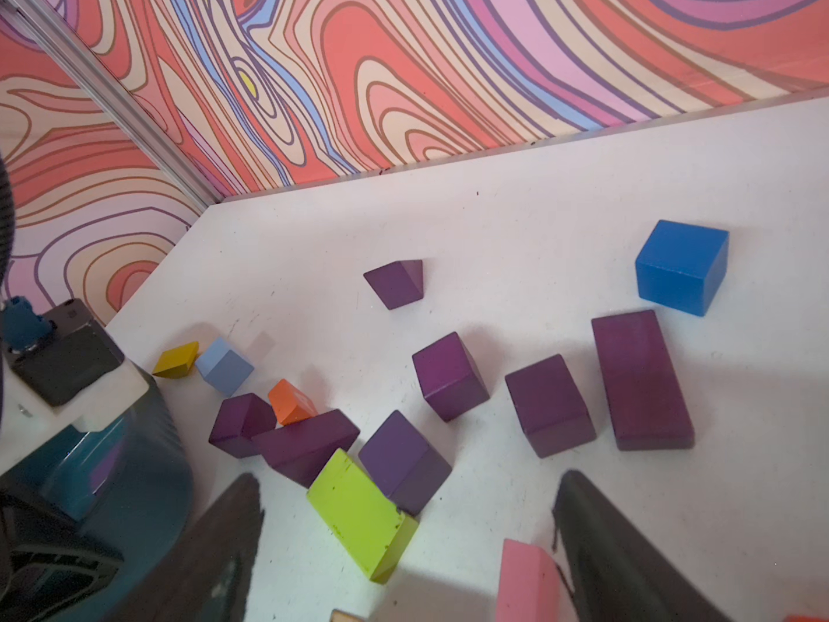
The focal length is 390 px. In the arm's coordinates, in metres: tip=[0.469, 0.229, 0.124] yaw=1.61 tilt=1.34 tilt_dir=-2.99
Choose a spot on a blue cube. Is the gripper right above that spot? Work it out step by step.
Blue cube: at (684, 255)
Where the gripper would land: (507, 585)
Offset right in the image: about 0.112 m
Offset up in the image: about 0.110 m
Image right, in the arm's axes = (cos(yaw), sin(yaw)) = (cos(1.61), sin(1.61)) = (-0.039, 0.999)
Image up, in the arm's axes = (-sin(yaw), cos(yaw)) = (-0.999, -0.039)
Move = offset right * image right + offset up * image up = 0.112 * (-0.039, 0.999) + 0.110 * (-0.999, -0.039) = (-0.114, 0.108) m
Goal = tip + move = (0.469, 0.229) + (-0.114, 0.108) = (0.355, 0.337) m
Length of the move = sqrt((-0.114)^2 + 0.108^2) = 0.157 m
Lined up (within 0.02 m)? 0.157 >= 0.02, so no
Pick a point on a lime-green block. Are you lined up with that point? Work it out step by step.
Lime-green block: at (365, 521)
Where the gripper would land: (507, 585)
Offset right in the image: about -0.072 m
Offset up in the image: about 0.034 m
Image right, in the arm's axes = (cos(yaw), sin(yaw)) = (cos(1.61), sin(1.61)) = (-0.039, 0.999)
Image up, in the arm's axes = (-sin(yaw), cos(yaw)) = (-0.999, -0.039)
Move = offset right * image right + offset up * image up = -0.072 * (-0.039, 0.999) + 0.034 * (-0.999, -0.039) = (-0.031, -0.073) m
Goal = tip + move = (0.469, 0.229) + (-0.031, -0.073) = (0.438, 0.156) m
Length of the move = sqrt((-0.031)^2 + (-0.073)^2) = 0.079 m
Lined up (within 0.02 m)? 0.079 >= 0.02, so no
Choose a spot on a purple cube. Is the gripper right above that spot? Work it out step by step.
Purple cube: at (552, 411)
Where the gripper would land: (507, 585)
Offset right in the image: about 0.032 m
Offset up in the image: about 0.056 m
Image right, in the arm's axes = (cos(yaw), sin(yaw)) = (cos(1.61), sin(1.61)) = (-0.039, 0.999)
Image up, in the arm's axes = (-sin(yaw), cos(yaw)) = (-0.999, -0.039)
Move = offset right * image right + offset up * image up = 0.032 * (-0.039, 0.999) + 0.056 * (-0.999, -0.039) = (-0.057, 0.030) m
Goal = tip + move = (0.469, 0.229) + (-0.057, 0.030) = (0.412, 0.259) m
Length of the move = sqrt((-0.057)^2 + 0.030^2) = 0.064 m
Lined up (within 0.02 m)? 0.064 >= 0.02, so no
